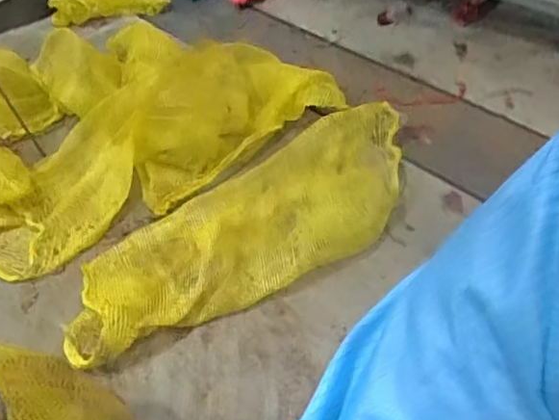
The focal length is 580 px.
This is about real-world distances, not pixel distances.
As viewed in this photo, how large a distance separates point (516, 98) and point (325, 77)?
0.623 m

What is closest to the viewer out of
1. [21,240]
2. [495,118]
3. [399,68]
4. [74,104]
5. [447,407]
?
[447,407]

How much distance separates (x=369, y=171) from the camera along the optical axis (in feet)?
4.484

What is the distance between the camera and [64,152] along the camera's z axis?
1.396m

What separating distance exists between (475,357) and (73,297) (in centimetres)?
107.3

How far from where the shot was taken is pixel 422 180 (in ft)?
4.627

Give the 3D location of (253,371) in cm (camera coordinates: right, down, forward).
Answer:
(-4.7, 29.2, 105.3)

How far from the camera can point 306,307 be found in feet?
3.750

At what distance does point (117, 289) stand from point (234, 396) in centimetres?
30.2

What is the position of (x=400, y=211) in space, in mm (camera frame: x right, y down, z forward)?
(272, 3, 1319)

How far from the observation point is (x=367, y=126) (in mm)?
1507

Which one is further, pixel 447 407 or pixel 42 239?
pixel 42 239

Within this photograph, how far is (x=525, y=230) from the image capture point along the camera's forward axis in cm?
23.8

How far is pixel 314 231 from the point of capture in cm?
123.1

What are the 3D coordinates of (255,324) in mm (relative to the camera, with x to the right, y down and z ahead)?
(-46, 219, 1119)

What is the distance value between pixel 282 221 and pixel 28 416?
27.68 inches

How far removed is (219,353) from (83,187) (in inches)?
21.64

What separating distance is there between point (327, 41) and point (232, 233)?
1338mm

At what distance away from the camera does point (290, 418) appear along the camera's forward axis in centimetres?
98.6

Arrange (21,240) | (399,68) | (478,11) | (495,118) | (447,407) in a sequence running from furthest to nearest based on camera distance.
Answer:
(478,11) → (399,68) → (495,118) → (21,240) → (447,407)

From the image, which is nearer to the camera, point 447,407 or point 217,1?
point 447,407

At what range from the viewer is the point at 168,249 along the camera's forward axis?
3.942 feet

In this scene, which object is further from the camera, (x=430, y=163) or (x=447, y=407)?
(x=430, y=163)
